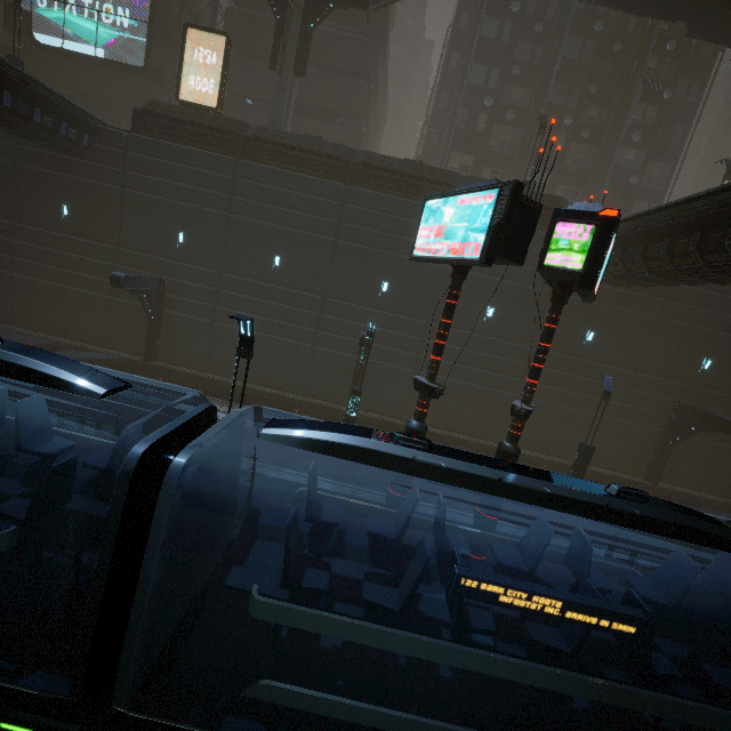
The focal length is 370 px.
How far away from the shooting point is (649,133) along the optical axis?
26.8 metres

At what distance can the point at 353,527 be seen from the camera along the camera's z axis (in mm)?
10922

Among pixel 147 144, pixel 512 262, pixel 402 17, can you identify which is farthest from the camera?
pixel 402 17

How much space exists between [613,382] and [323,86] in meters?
29.2

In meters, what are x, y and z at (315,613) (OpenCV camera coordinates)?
(-0.51, 2.56, 3.77)

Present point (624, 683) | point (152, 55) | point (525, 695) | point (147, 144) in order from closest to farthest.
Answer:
point (624, 683) → point (525, 695) → point (147, 144) → point (152, 55)

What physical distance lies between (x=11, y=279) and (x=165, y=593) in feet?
85.2

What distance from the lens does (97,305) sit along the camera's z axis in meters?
21.2

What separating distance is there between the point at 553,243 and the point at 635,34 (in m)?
33.5

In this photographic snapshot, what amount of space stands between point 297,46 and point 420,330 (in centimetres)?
1817

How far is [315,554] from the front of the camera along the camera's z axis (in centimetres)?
522

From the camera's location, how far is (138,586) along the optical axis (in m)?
3.71

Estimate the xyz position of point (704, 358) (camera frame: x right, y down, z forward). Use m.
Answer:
(18.78, -0.41, 20.27)

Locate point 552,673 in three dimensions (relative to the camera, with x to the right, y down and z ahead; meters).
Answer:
(1.93, 3.18, 3.77)

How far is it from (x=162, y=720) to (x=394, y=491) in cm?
631

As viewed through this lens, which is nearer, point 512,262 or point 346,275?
point 512,262

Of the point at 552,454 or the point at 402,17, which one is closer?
the point at 552,454

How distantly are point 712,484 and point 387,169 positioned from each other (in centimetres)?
2615

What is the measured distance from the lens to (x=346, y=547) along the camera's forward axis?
533 centimetres

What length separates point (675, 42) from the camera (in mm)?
25609

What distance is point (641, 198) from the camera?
29016 mm

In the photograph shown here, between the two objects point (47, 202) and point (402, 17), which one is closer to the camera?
point (47, 202)

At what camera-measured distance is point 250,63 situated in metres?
28.0
